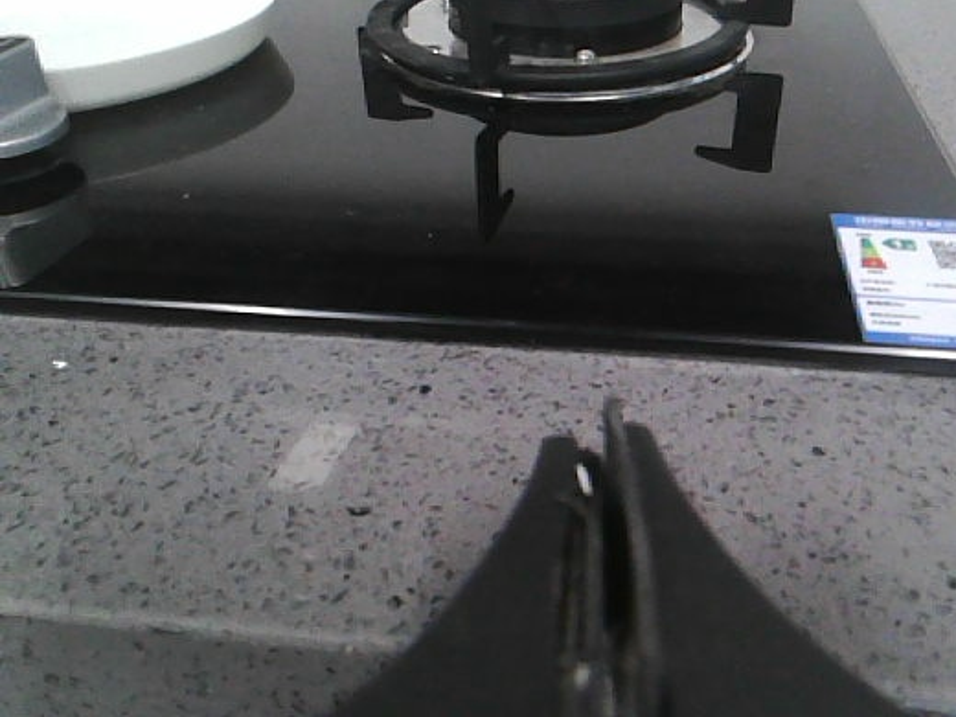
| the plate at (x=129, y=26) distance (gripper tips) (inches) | 15.8 |
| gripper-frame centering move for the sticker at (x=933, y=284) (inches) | right by 3.6, down by 0.9 |
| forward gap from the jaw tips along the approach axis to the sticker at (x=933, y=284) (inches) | 5.2 |
